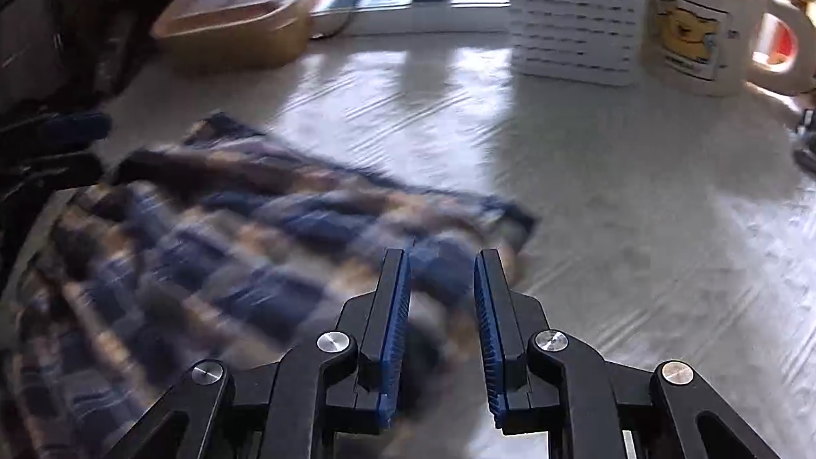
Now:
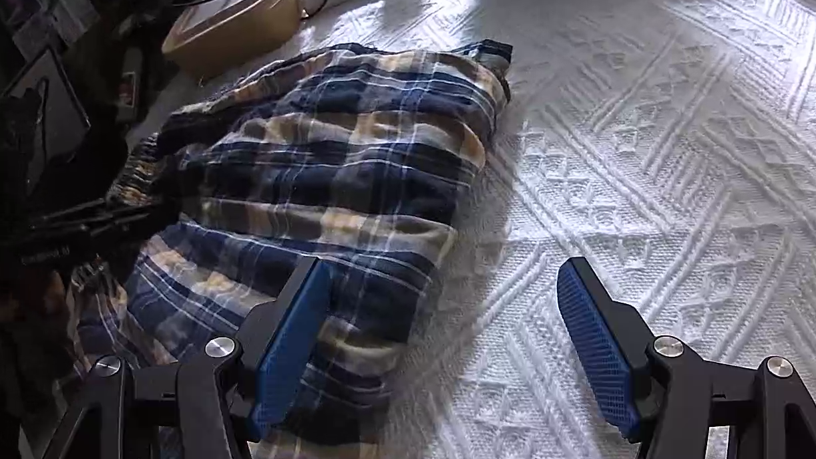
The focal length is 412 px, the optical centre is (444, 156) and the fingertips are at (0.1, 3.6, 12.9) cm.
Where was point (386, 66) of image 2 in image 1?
[392, 214]
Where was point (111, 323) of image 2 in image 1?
[51, 377]
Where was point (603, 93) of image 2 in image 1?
[618, 307]
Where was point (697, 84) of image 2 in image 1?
[714, 323]
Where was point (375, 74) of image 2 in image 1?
[377, 223]
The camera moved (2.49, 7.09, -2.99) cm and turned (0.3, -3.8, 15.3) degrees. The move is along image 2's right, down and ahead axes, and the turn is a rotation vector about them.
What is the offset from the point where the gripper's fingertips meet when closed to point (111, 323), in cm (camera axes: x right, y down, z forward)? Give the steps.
Same point in image 1: (51, 377)
Lens distortion: too large to triangulate
Depth by eye ≈ 13.4 cm
Right of the camera ≈ -15.7 cm
Down from the camera ≈ 7.9 cm
Offset = (right, down, depth) - fingertips = (-15.7, 7.9, 13.4) - (0.1, 3.6, 12.9) = (-15.8, 4.3, 0.5) cm
Between the fingers? no
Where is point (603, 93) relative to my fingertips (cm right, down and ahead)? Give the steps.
Same point in image 1: (618, 307)
Lens distortion: too large to triangulate
Depth by eye ≈ 17.9 cm
Right of the camera ≈ 7.4 cm
Down from the camera ≈ -2.9 cm
Offset = (right, down, depth) - fingertips = (7.4, -2.9, 17.9) - (0.1, 3.6, 12.9) = (7.3, -6.5, 5.0) cm
Between the fingers? no
